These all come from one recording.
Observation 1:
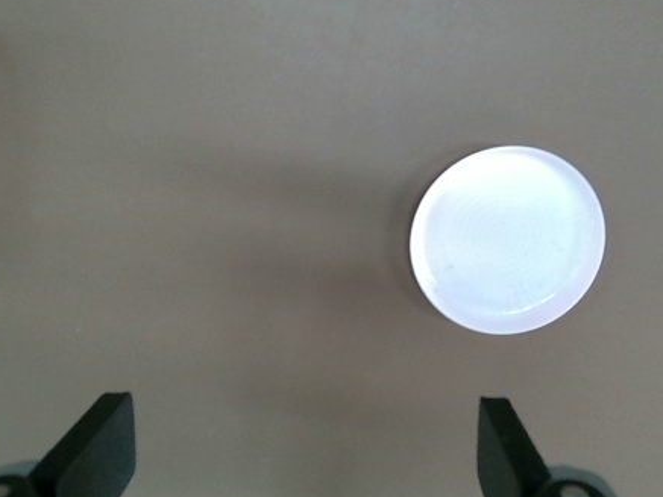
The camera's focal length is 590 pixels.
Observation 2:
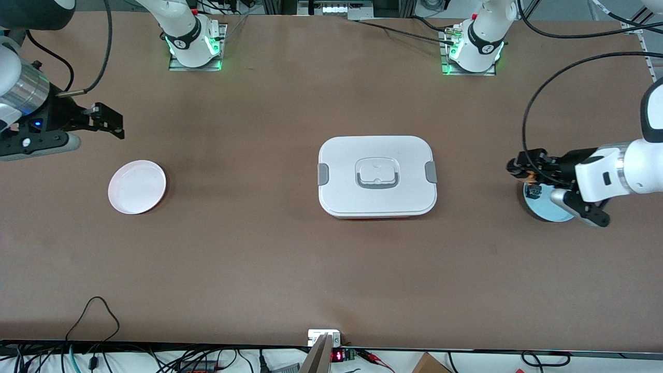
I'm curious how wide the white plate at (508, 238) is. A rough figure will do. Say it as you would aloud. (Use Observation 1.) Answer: nineteen centimetres
